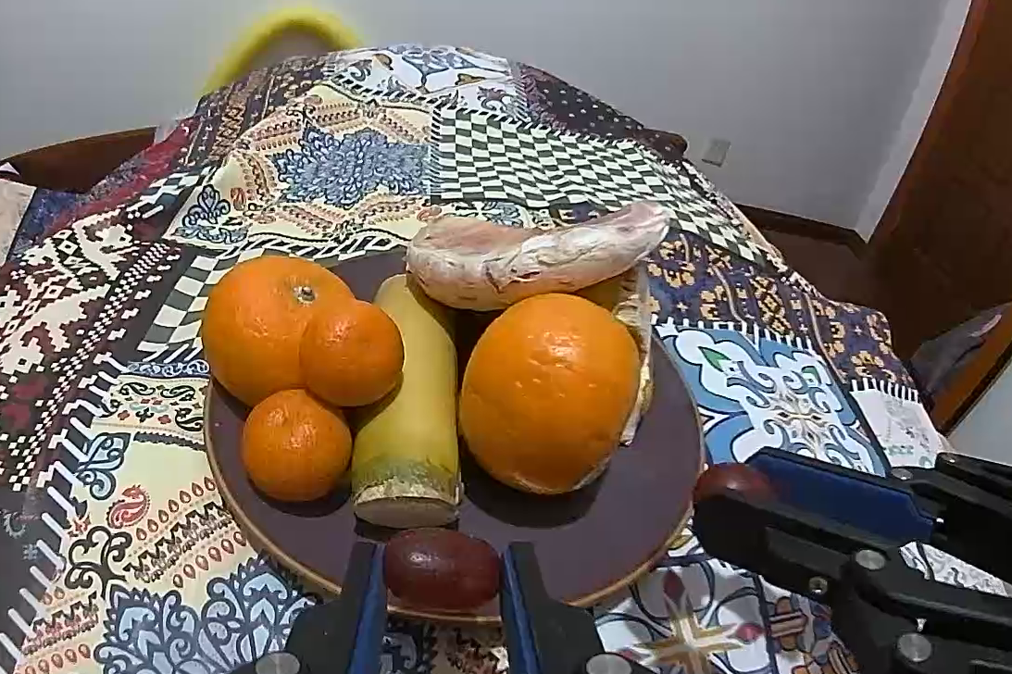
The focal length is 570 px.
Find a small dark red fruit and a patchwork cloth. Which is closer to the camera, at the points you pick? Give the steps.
Small dark red fruit: pixel (437, 569), depth ≈ 11.4 cm
Patchwork cloth: pixel (10, 536), depth ≈ 15.4 cm
Compare the depths: 11.4 < 15.4
Closer to the camera: small dark red fruit
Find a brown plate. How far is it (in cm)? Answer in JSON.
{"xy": [596, 536], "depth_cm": 18.7}
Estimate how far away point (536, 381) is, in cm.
16.3
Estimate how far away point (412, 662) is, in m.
0.159
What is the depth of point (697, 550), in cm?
19.2
